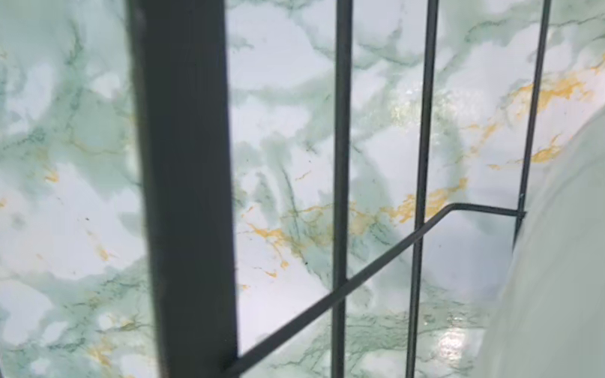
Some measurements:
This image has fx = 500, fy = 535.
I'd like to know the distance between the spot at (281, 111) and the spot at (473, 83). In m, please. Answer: 0.086 meters
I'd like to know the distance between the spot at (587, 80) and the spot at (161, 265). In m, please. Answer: 0.164 meters
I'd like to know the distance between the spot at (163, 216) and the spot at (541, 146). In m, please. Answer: 0.156 meters
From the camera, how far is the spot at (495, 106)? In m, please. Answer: 0.191 meters
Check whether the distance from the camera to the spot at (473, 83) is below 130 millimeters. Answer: no
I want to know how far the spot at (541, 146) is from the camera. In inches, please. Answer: 7.3 inches
